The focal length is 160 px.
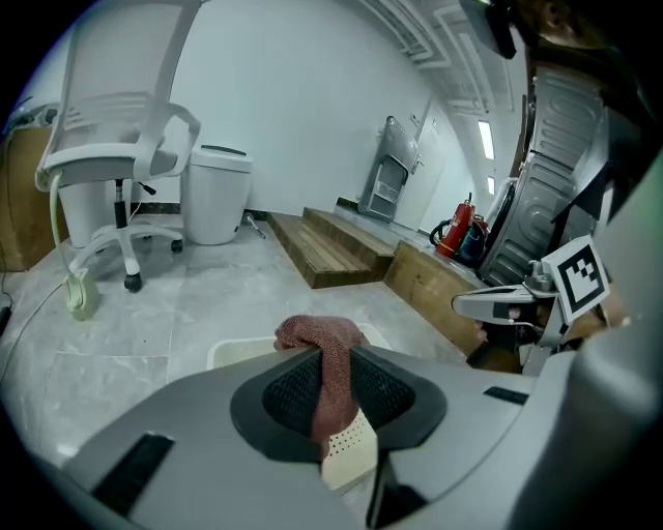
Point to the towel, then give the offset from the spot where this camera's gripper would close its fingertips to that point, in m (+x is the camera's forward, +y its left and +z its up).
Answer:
[328,367], offset (-0.013, 0.012, -0.016)

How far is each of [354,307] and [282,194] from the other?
3.944 ft

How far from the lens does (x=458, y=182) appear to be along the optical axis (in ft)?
9.628

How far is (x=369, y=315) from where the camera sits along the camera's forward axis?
2.185ft

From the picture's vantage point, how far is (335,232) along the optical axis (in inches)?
43.91

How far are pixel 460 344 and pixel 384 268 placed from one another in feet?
1.964

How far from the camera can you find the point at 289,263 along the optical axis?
0.833 m

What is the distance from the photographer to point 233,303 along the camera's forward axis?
1.543 ft

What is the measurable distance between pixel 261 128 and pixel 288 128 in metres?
0.222

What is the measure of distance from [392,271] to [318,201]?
106.8 centimetres

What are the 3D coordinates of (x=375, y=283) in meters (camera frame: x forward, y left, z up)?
(0.965, -0.258, -0.098)

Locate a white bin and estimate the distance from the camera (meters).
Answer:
(218, 193), 0.578 meters

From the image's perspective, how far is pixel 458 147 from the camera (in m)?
2.258

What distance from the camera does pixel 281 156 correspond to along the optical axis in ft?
3.668

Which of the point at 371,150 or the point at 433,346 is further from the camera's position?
the point at 371,150

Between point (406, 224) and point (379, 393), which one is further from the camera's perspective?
point (406, 224)

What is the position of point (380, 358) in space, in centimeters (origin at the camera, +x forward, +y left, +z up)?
(8.6, -2.8, -5.6)

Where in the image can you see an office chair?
(109, 154)

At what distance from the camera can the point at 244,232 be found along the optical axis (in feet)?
3.300

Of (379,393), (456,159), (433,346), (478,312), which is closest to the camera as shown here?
(379,393)
